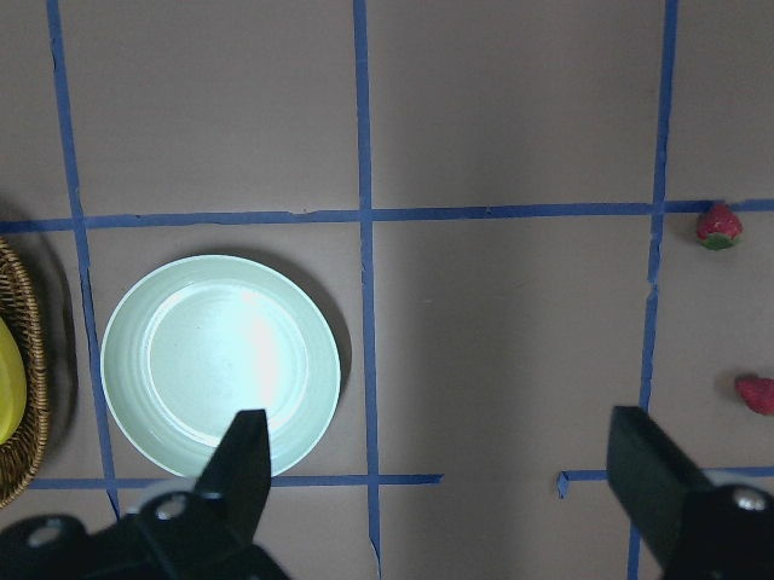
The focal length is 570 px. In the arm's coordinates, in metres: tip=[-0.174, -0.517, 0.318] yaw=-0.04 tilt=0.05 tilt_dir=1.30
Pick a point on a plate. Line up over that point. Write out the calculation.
Plate: at (213, 337)
Spot straight below the gripper: (415, 275)
Offset right in the picture: about -0.171 m
Offset up in the picture: about -0.051 m
Picture right, in the arm's axes = (cos(yaw), sin(yaw)) = (cos(-0.04), sin(-0.04)) = (0.999, -0.040)
Picture up, in the arm's axes = (-sin(yaw), cos(yaw)) = (0.040, 0.999)
Move = offset right * picture right + offset up * picture up = -0.171 * (0.999, -0.040) + (-0.051) * (0.040, 0.999) = (-0.173, -0.044) m
New position = tip + move = (-0.174, -0.517) + (-0.173, -0.044) = (-0.347, -0.561) m
Distance to move = sqrt((-0.173)^2 + (-0.044)^2) = 0.179 m
Lined up to begin with (within 0.02 m)? 0.179 >= 0.02, so no
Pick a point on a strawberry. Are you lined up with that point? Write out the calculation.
Strawberry: at (718, 228)
Spot straight below the gripper: (415, 275)
Offset right in the picture: about 0.234 m
Offset up in the picture: about 0.036 m
Picture right, in the arm's axes = (cos(yaw), sin(yaw)) = (cos(-0.04), sin(-0.04)) = (0.999, -0.040)
Picture up, in the arm's axes = (-sin(yaw), cos(yaw)) = (0.040, 0.999)
Move = offset right * picture right + offset up * picture up = 0.234 * (0.999, -0.040) + 0.036 * (0.040, 0.999) = (0.235, 0.027) m
New position = tip + move = (-0.174, -0.517) + (0.235, 0.027) = (0.061, -0.490) m
Distance to move = sqrt(0.235^2 + 0.027^2) = 0.237 m
Lined up (within 0.02 m)? 0.237 >= 0.02, so no
